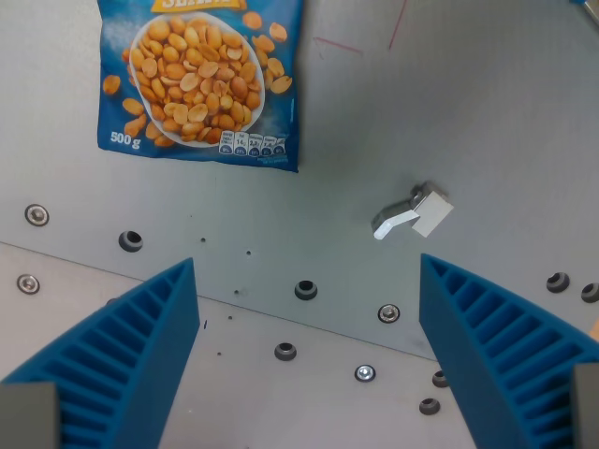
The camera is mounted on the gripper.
Along the viewing direction, how far away is the bolt at <36, 213>, in centimetres? Format: JSON -> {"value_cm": 42.0}
How far does the small grey metal bracket at <414, 215> sit from the point at <142, 129>, in centimetres? Format: JSON -> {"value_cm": 19.3}
Compute the depth of the point at <142, 129> in camera coordinates. Measure in centimetres. Format: JSON -> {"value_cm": 37.4}
